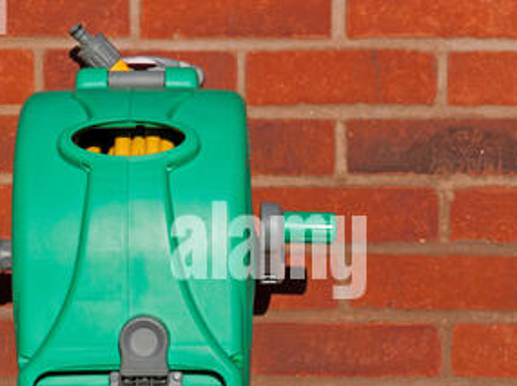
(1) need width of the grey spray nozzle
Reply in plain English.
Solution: Something like 0.04 meters.
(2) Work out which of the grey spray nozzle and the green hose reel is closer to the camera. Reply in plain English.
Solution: The green hose reel sits closer.
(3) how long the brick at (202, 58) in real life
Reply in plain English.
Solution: 0.23 meters, roughly.
